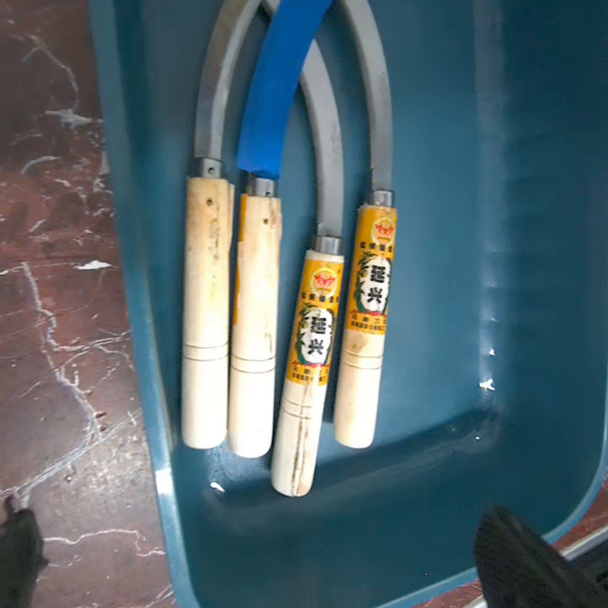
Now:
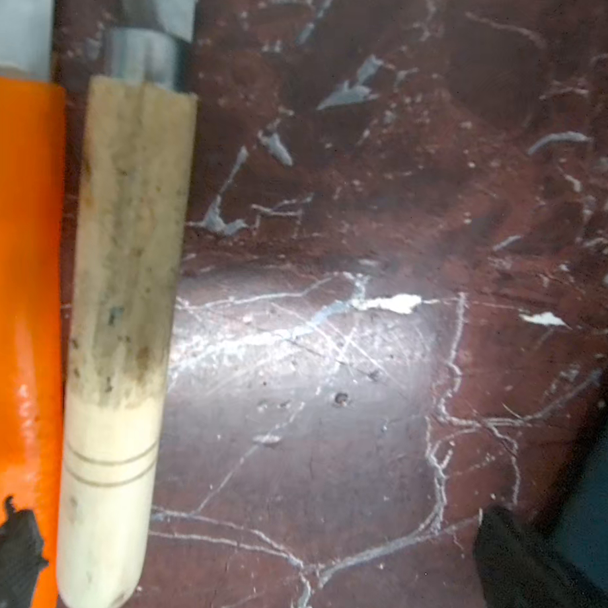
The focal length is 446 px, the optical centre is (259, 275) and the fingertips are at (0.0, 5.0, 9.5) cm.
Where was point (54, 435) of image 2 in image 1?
out of view
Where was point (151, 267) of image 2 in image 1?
out of view
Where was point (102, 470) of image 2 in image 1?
out of view
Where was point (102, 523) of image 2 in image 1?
out of view
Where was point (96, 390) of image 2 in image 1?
out of view
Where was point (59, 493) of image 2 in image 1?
out of view
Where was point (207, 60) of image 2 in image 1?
out of view
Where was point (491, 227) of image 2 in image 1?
[21, 219]
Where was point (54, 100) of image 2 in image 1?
out of view
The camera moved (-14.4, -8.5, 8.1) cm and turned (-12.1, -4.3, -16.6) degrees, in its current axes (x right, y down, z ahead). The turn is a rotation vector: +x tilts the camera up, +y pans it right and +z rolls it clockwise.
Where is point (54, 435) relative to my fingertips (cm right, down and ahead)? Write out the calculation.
Same point in image 1: out of view, so can't triangulate
Depth by eye ≈ 11.0 cm
Right of the camera ≈ -5.1 cm
Down from the camera ≈ 3.7 cm
From the fingertips = (right, down, depth) - fingertips = (-5.1, 3.7, 11.0) - (0.0, 5.0, 9.5) = (-5.1, -1.3, 1.5) cm
Between the fingers? no
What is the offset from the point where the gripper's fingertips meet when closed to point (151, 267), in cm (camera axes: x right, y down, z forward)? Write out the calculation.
Same point in image 1: out of view, so can't triangulate
Depth by eye ≈ 9.3 cm
Right of the camera = (x - centre x) · depth / focal length = (151 - 259) · 9.3 / 446 = -2.3 cm
Down from the camera = (y - centre y) · depth / focal length = (267 - 275) · 9.3 / 446 = -0.2 cm
From the fingertips = (right, down, depth) - fingertips = (-2.3, -0.2, 9.3) - (0.0, 5.0, 9.5) = (-2.3, -5.2, -0.2) cm
Between the fingers? no
